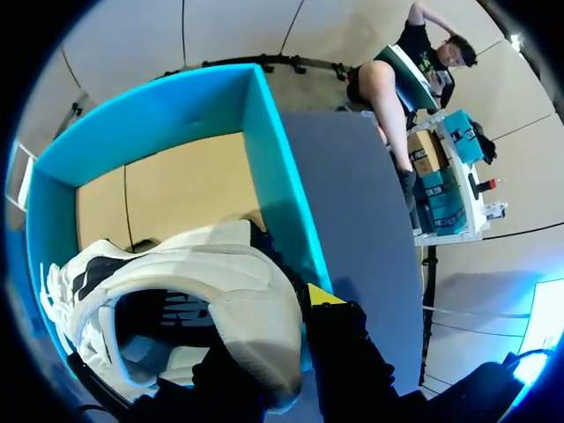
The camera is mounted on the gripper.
Give me the range from the camera to pixel x=306, y=173. [centimetres]
30.8 cm

Is it pixel x=160, y=222 or pixel x=405, y=247 that's farther from the camera?
pixel x=405, y=247

What is the distance between the camera and pixel x=171, y=204 in centimetres?
22.3 cm

Taking pixel x=285, y=164 as the reference, how far behind it is pixel x=432, y=269 in depth in centimetres?
124.3 cm

I'd like the distance from the camera to pixel x=442, y=226. [centimetres]
93.9 cm

Checking: how far is pixel x=171, y=204 from pixel x=442, y=226 in centimetres?
136.5 cm

